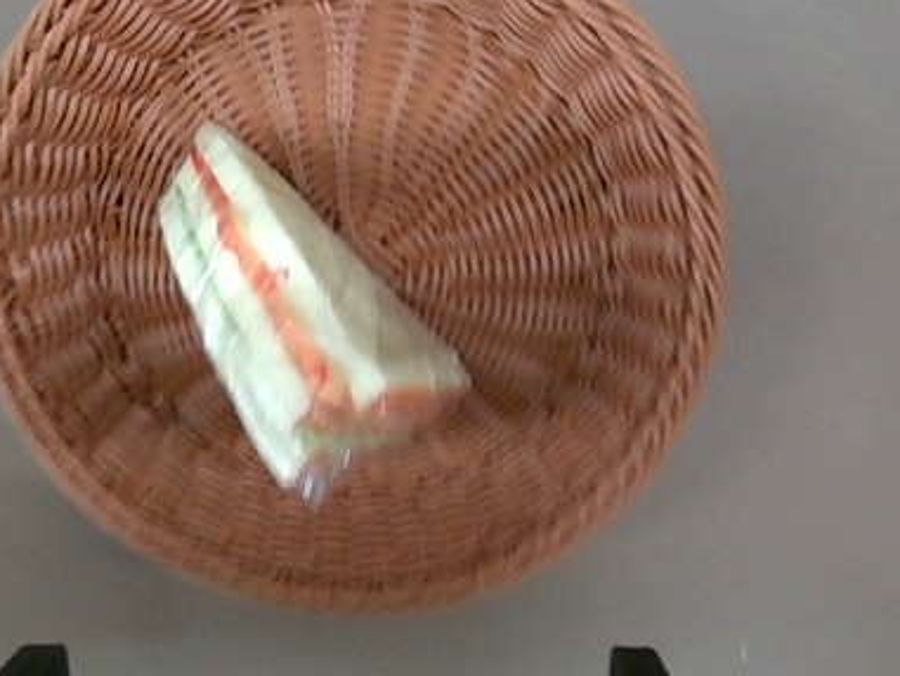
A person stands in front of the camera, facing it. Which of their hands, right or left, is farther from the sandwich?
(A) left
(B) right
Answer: A
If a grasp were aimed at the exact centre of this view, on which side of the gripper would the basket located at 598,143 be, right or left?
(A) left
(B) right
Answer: B
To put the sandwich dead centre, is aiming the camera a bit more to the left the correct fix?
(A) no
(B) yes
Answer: B
